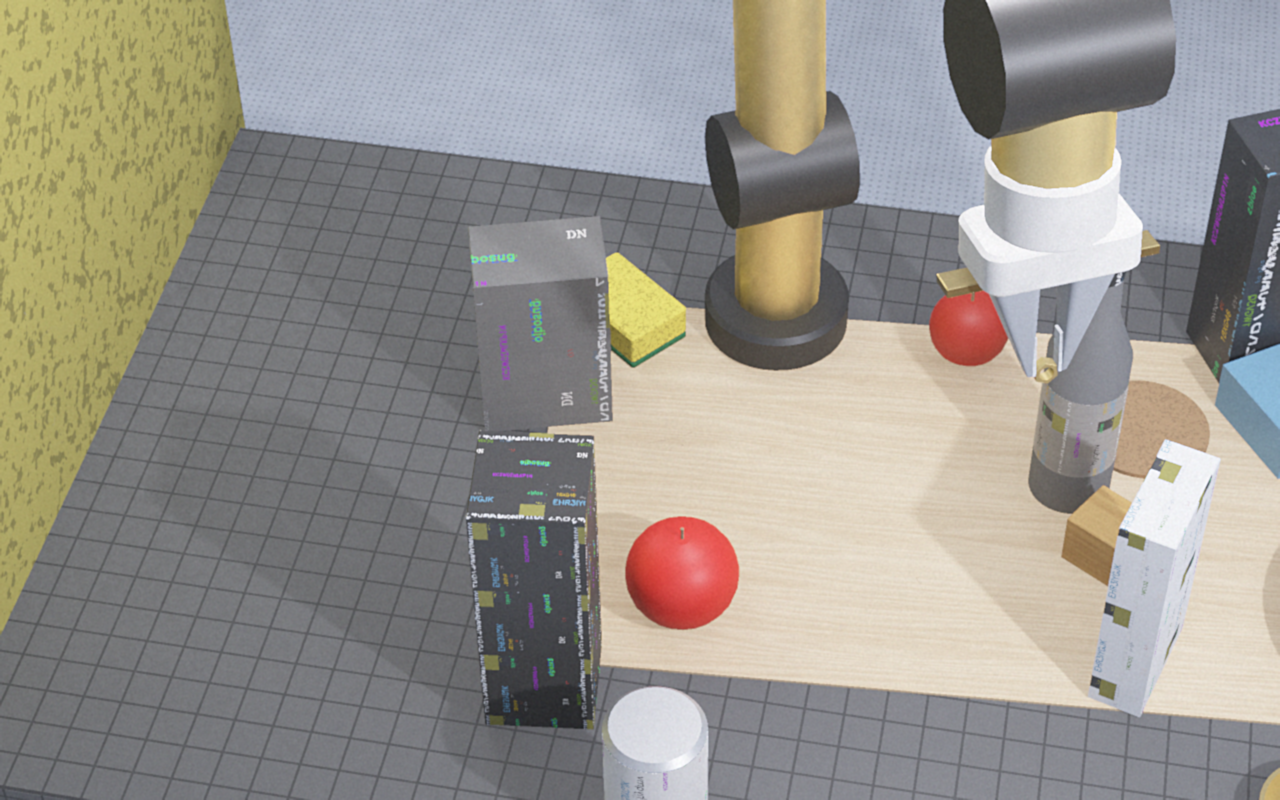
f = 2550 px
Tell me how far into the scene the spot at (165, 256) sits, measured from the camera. Around 2.0m
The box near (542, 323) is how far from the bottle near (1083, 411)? Around 0.4m
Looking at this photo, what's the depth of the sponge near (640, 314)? Around 2.0m
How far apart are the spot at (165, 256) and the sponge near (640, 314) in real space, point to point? Around 0.4m
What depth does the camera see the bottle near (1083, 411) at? Around 1.8m
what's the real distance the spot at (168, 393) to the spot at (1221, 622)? Around 0.8m
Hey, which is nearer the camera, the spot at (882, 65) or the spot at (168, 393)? The spot at (168, 393)
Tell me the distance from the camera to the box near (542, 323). Around 1.8m
